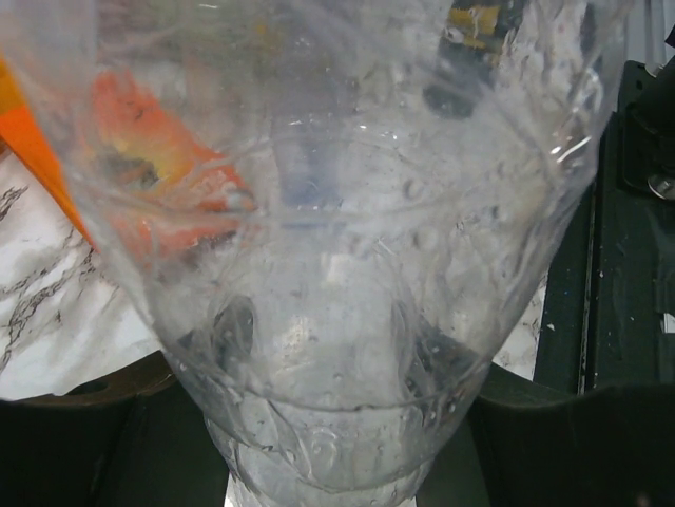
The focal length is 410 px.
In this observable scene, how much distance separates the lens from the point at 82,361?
0.239 meters

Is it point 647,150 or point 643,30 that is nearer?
point 647,150

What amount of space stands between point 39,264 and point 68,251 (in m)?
0.018

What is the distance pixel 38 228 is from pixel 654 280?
450mm

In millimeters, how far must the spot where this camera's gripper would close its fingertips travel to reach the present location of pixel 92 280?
195

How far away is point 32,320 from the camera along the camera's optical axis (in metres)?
0.249

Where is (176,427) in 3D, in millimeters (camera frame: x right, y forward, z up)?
(-32, 79, -33)

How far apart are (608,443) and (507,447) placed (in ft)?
0.059

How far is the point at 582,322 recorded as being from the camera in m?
0.294

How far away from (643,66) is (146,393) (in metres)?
0.573

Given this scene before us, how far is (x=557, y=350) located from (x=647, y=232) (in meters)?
0.144

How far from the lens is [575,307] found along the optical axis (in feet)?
0.979

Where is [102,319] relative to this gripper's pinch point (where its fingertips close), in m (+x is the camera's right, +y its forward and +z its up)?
(-0.141, 0.105, -0.019)

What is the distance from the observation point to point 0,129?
293 millimetres

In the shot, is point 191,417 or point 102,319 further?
point 102,319

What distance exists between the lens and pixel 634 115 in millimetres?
395

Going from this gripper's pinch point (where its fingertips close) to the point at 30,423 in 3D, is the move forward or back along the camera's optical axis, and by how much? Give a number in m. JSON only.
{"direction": "back", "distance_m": 0.105}

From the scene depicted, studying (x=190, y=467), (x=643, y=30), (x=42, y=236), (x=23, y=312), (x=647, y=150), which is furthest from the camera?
(x=643, y=30)

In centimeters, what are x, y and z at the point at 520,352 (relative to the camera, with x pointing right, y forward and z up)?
(11.8, 27.0, -6.1)

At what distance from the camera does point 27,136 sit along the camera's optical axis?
0.965 feet

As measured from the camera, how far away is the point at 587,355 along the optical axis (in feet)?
0.916

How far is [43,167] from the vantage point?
0.284 metres

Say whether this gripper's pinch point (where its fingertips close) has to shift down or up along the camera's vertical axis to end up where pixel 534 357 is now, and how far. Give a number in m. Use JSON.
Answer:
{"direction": "down", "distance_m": 0.046}

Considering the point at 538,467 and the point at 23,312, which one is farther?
the point at 23,312

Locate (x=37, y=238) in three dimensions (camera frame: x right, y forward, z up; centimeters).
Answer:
(-20.6, 27.8, 1.4)

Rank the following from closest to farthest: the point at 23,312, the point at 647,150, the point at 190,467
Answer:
the point at 190,467 < the point at 23,312 < the point at 647,150
